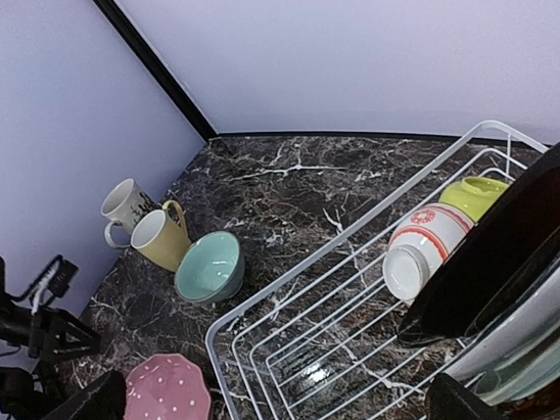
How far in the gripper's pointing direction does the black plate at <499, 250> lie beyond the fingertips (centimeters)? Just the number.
8.8
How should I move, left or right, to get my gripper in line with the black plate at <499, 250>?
right
